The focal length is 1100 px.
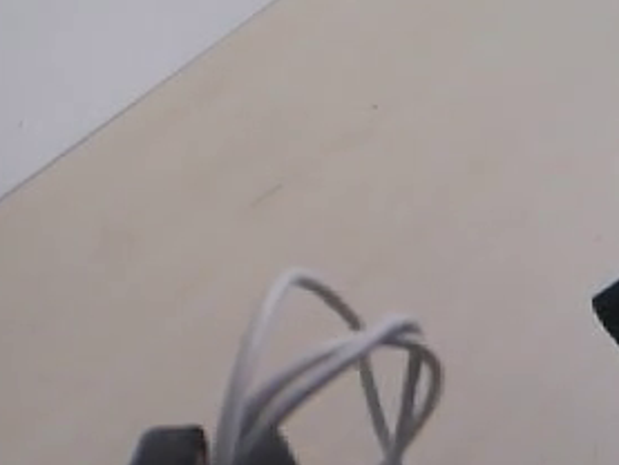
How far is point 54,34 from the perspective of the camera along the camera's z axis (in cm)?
69.6

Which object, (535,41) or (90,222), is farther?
(535,41)

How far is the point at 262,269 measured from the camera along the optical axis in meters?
0.669

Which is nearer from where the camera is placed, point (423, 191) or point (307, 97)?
point (423, 191)

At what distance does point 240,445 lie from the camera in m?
0.110

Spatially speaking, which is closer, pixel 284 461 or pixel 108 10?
pixel 284 461

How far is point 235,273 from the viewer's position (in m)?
0.666

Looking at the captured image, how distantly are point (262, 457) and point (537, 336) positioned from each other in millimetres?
533

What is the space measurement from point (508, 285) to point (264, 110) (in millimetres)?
227

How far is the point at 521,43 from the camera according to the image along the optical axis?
83.0 centimetres

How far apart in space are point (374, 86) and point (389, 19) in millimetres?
87

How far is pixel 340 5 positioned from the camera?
878 mm

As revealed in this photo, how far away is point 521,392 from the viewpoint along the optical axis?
1.960ft

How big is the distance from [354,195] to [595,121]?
0.176 meters

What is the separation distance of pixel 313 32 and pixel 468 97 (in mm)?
139

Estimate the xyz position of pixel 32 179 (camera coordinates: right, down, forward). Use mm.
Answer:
(-189, -36, 736)

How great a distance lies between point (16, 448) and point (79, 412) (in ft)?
0.125

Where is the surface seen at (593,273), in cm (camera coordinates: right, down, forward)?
(16.3, 2.4, 65.8)

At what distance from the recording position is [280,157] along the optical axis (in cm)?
74.4

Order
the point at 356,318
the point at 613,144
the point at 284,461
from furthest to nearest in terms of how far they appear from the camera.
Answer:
the point at 613,144, the point at 356,318, the point at 284,461

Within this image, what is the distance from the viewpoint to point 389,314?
2.095ft

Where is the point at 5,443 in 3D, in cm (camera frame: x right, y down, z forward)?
(-16.3, 11.3, 58.0)

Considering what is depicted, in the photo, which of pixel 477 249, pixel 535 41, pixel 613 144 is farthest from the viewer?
pixel 535 41
